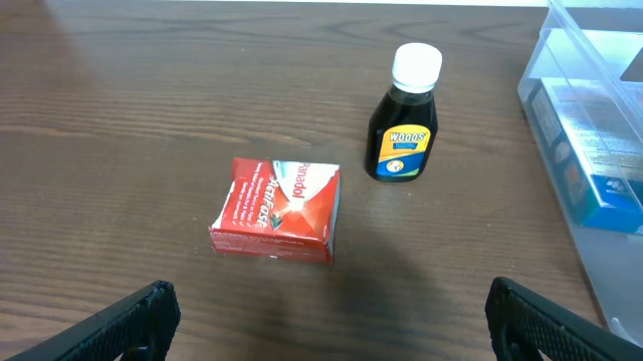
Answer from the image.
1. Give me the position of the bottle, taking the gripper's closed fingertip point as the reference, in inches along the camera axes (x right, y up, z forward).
[2.3, 2.9, 5.5]
